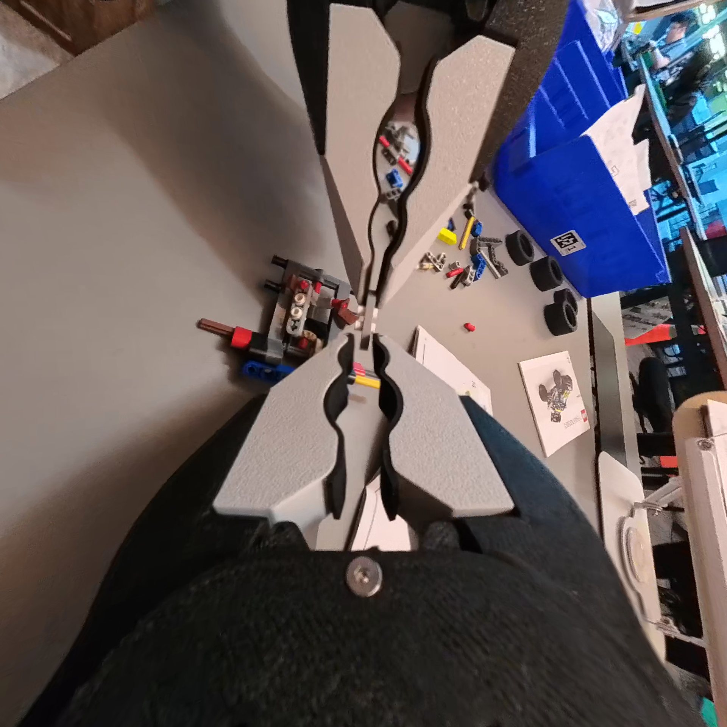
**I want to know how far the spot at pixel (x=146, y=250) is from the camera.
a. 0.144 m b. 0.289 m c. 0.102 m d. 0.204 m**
a

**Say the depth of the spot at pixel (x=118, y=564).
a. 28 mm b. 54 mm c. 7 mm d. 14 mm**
b

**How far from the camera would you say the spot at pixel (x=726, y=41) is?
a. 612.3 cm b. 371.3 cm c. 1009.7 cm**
b

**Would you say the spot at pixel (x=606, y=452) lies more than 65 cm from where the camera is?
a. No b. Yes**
a

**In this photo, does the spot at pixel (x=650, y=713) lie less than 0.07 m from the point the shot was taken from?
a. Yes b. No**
a

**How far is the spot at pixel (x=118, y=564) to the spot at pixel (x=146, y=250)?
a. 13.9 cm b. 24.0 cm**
a

